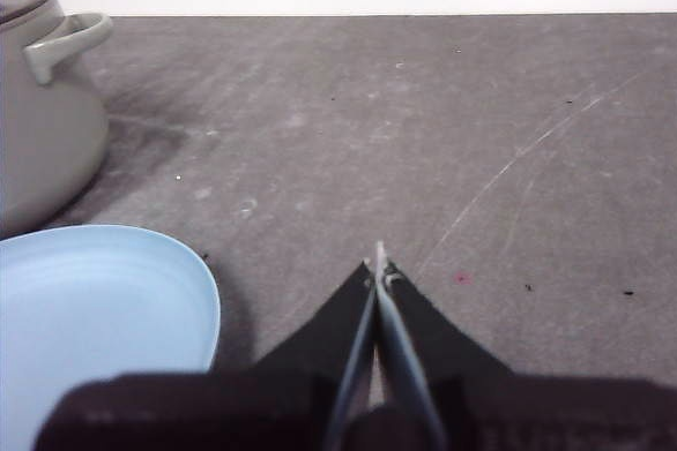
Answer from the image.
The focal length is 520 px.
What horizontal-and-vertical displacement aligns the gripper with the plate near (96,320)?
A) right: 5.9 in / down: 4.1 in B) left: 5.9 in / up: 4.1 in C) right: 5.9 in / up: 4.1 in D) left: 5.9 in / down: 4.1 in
D)
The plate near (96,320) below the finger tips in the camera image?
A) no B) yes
B)
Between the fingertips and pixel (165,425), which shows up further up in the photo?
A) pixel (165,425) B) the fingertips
B)
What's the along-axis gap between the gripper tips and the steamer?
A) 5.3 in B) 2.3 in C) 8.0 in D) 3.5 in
C)
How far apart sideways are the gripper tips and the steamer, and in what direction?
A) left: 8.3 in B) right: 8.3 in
A)
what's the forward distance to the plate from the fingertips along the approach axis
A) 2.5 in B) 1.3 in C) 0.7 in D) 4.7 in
D)
